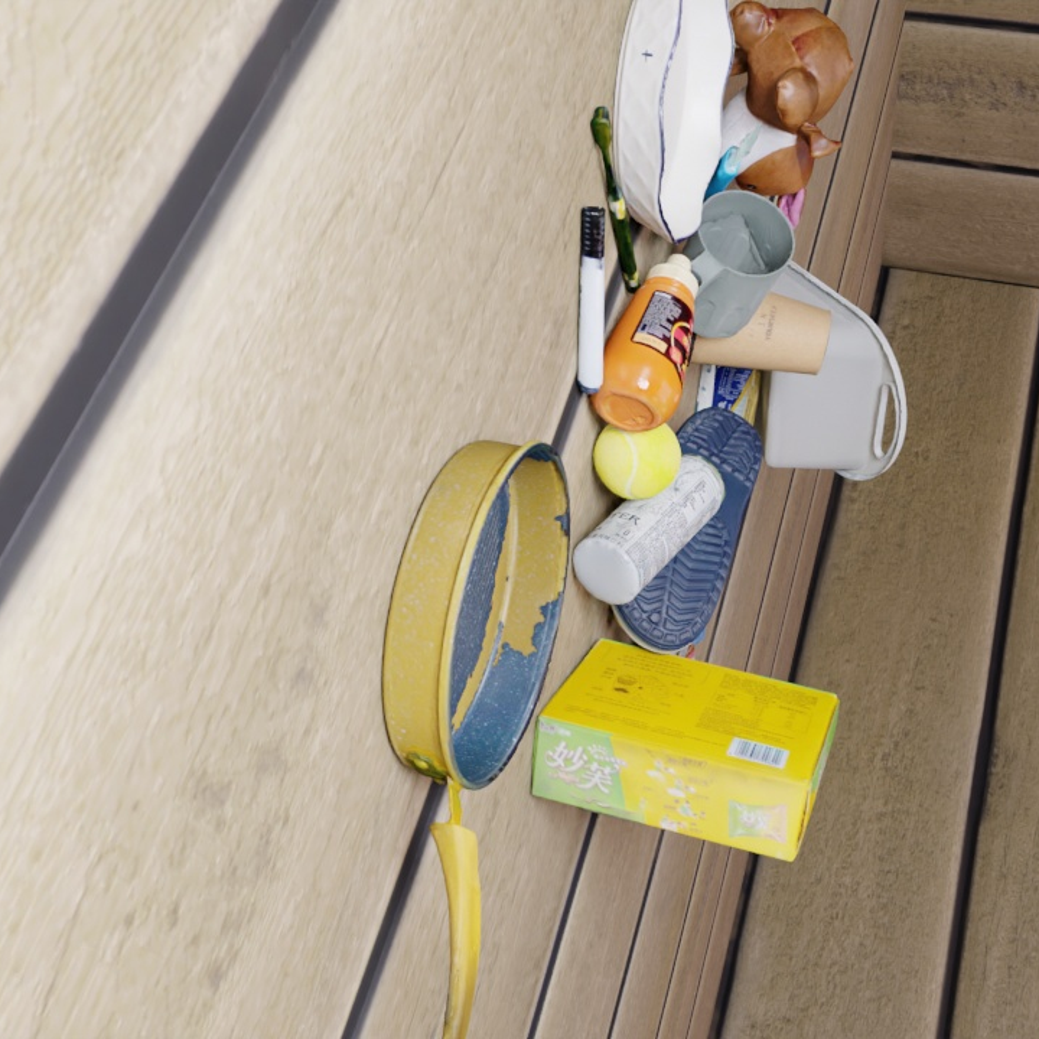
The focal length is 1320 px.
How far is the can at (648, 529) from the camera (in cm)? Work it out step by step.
Edge pixels: (712, 465), (586, 591)
True size: about 13.9 cm
Apparent size = sqrt((712 - 586)^2 + (591 - 465)^2) = 178 px
Distance from the camera = focal length * true size / apparent size = 1320 * 13.9 / 178 = 103.1 cm
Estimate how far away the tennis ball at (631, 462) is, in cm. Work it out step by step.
Edge pixels: (591, 458), (681, 458)
True size: about 6.8 cm
Apparent size = 681 - 591 = 90 px
Distance from the camera = focal length * true size / apparent size = 1320 * 6.8 / 90 = 99.7 cm
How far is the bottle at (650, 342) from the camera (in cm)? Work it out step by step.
Edge pixels: (676, 253), (626, 431)
True size: about 13.6 cm
Apparent size = sqrt((676 - 626)^2 + (431 - 253)^2) = 185 px
Distance from the camera = focal length * true size / apparent size = 1320 * 13.6 / 185 = 97.0 cm
